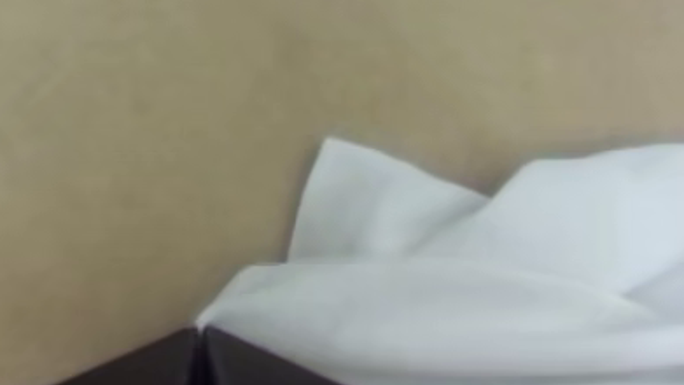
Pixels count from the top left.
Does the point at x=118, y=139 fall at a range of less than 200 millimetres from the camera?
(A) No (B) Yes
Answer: (B) Yes
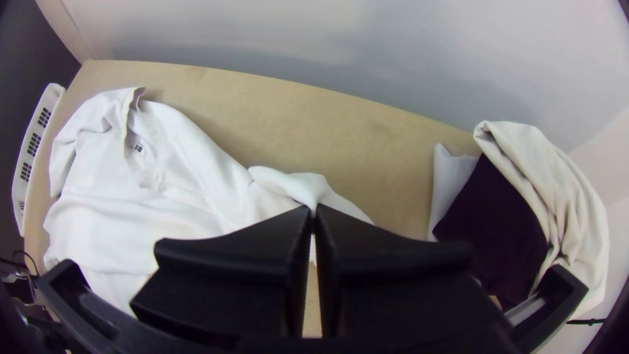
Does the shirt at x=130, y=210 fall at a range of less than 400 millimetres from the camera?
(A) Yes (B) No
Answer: (A) Yes
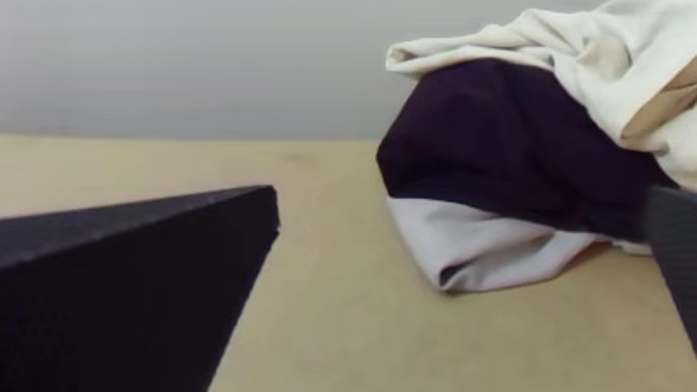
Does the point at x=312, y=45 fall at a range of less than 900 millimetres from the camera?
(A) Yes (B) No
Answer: (A) Yes
